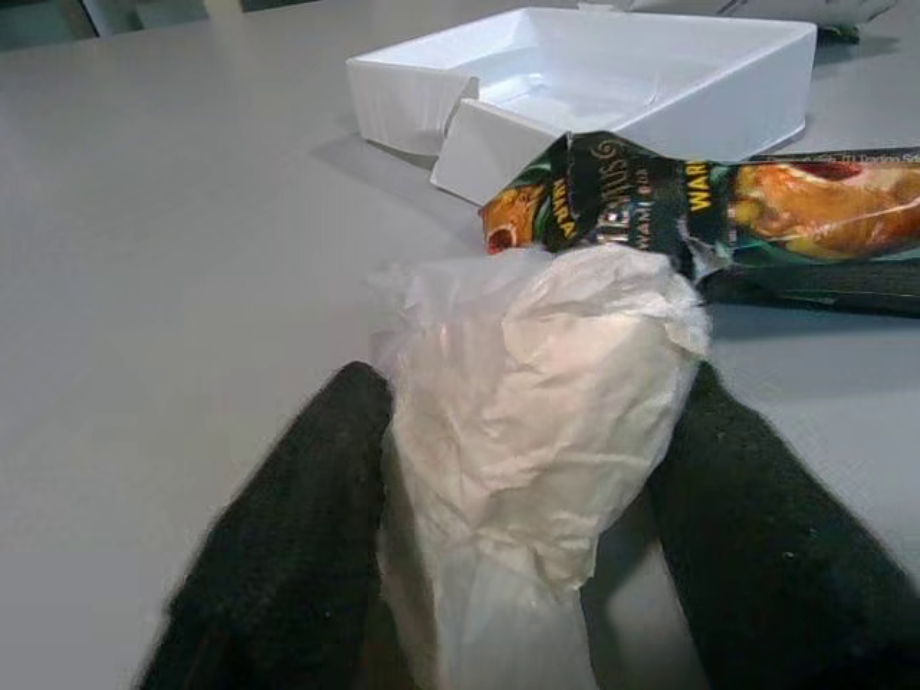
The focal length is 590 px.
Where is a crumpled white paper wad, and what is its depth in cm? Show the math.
Position in the image: (535, 361)
Edge pixels: (384, 468), (655, 466)
Apparent span = sqrt((655 - 384)^2 + (468 - 466)^2) = 271 px
Actual span: about 3.8 cm
Depth = focal length * actual span / apparent span = 590 * 3.8 / 271 = 8.3 cm
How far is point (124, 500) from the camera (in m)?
0.124
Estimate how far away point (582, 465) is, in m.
0.072
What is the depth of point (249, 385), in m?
0.146
